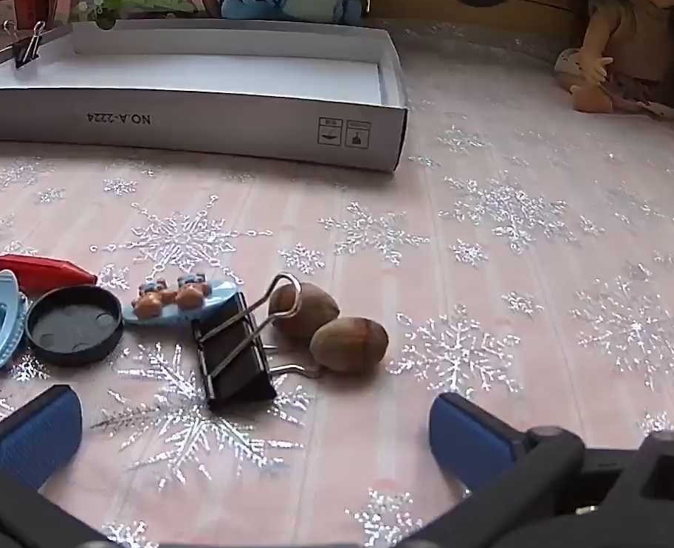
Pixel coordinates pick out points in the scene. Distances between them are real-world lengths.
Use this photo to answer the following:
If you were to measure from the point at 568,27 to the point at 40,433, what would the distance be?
62.1 centimetres

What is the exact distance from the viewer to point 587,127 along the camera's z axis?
0.40 meters

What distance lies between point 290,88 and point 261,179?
5.72 inches

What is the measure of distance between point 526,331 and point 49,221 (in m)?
0.20

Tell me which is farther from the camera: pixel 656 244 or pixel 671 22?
pixel 671 22

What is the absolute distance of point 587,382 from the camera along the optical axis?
176 mm

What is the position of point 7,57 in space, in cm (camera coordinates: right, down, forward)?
(-25.4, -17.2, 35.1)

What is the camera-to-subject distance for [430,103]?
0.39 metres

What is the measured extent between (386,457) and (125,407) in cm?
7.6

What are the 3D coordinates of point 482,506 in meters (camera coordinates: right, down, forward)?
(0.021, 0.032, 0.070)

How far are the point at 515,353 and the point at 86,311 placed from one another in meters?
0.15

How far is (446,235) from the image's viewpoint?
0.793ft

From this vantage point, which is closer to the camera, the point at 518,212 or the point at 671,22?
the point at 518,212

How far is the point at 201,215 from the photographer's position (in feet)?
0.77

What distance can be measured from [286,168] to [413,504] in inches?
7.40

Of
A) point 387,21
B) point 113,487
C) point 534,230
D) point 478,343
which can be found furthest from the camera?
point 387,21

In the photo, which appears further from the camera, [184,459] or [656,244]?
[656,244]

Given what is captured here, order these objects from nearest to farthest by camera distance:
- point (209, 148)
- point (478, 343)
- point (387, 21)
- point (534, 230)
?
point (478, 343), point (534, 230), point (209, 148), point (387, 21)

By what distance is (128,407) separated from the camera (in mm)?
147

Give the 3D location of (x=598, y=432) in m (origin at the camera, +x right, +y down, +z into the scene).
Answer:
(0.085, 0.050, 0.158)

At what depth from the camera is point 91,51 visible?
44.9 centimetres

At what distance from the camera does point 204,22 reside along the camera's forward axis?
1.449 feet

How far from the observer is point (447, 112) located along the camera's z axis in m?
0.38
